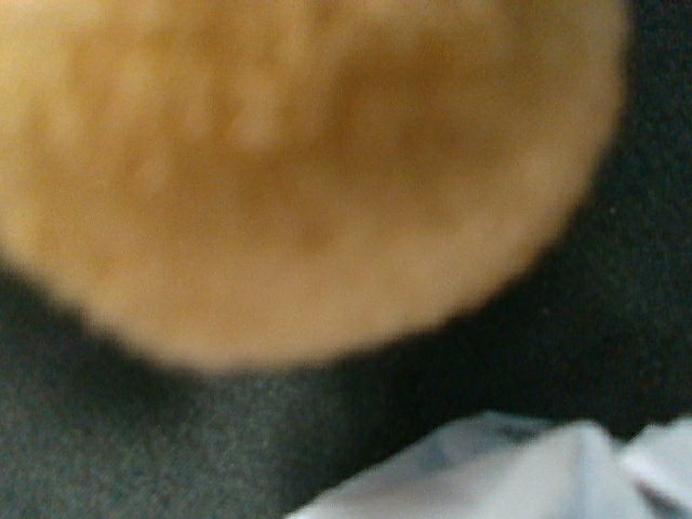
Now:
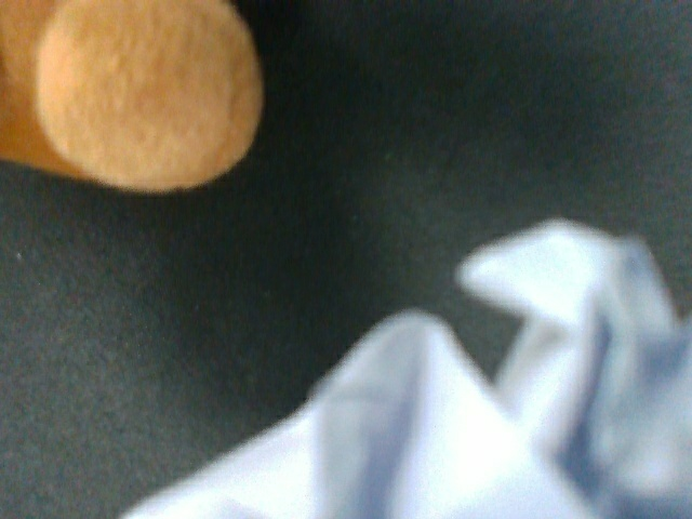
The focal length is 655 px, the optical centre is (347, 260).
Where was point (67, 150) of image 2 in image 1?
[36, 241]
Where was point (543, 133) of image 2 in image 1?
out of view
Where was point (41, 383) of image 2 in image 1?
out of view
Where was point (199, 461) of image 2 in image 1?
out of view
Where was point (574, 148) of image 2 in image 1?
out of view
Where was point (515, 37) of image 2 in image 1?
out of view
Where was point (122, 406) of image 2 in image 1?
out of view
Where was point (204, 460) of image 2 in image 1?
out of view
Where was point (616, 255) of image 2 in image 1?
out of view
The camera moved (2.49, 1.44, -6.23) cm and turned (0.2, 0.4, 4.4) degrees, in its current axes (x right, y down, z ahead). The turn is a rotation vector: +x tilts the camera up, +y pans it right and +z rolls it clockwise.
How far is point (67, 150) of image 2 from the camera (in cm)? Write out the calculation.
In image 1: (36, 241)
Lens distortion: small
Without the rotation = (36, 241) rotated by (-0.2, -0.4, -4.4) degrees = (30, 267)
Parallax in y = 267 - 150 = 117 px
Pixels from centre = 267 - 260 = 7 px
Depth = (focal length * move down - pixels from centre * move ahead) / parallax = (655 * 1.44 - 7 * (-6.23)) / 117 = (943.2 - (-43.61)) / 117 = 986.81 / 117 = 8.4 cm
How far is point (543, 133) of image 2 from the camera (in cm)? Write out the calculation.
In image 1: out of view, so can't triangulate
Estimated depth ≈ 14.8 cm
